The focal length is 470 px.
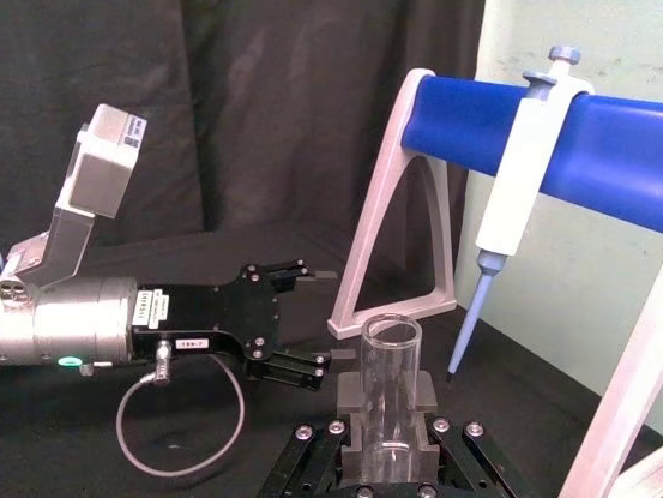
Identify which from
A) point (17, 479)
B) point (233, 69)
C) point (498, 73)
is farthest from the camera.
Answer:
point (498, 73)

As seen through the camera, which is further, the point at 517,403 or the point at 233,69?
the point at 233,69

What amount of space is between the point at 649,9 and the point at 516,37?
204mm

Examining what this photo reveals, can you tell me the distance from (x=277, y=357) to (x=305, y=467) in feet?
0.640

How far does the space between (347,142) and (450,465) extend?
0.703 metres

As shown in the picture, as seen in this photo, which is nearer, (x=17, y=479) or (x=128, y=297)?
(x=128, y=297)

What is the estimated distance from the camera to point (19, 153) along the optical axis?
0.604 meters

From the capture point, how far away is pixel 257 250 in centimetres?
70.5

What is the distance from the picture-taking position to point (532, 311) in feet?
2.752

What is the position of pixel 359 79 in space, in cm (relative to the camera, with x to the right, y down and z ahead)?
(4.5, -27.5, 76.0)

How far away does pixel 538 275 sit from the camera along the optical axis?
31.95 inches

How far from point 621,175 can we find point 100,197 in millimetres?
288

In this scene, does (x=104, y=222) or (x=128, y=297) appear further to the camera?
(x=104, y=222)

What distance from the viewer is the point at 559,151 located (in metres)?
0.306

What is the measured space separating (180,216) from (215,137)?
0.433 feet

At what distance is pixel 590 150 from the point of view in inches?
11.36

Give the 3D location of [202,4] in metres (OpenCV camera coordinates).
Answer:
(-0.173, -0.328, 0.629)

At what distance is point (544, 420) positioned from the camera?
41.0 cm

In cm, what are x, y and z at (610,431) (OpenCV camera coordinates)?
(15.8, 10.4, 26.2)

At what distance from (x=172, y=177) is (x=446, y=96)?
0.446m

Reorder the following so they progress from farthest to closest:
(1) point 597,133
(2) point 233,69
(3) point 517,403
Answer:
(2) point 233,69
(3) point 517,403
(1) point 597,133

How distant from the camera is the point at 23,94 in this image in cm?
58.0

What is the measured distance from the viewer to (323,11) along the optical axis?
0.702m
